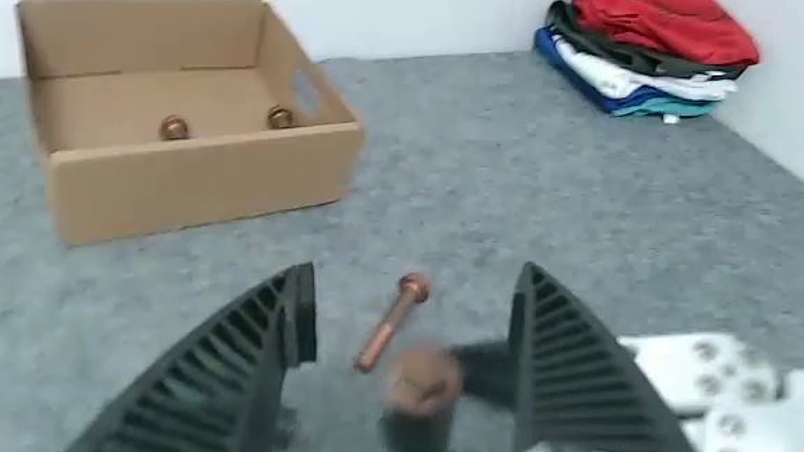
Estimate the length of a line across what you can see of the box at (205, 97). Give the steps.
Physical span ≈ 20.6 cm
Edge pixels: (35, 124), (327, 79)
Apparent span = √((327 - 35)² + (124 - 79)²) = 295 px
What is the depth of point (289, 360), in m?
0.12
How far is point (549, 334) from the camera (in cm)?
10.3
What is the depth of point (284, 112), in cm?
49.3
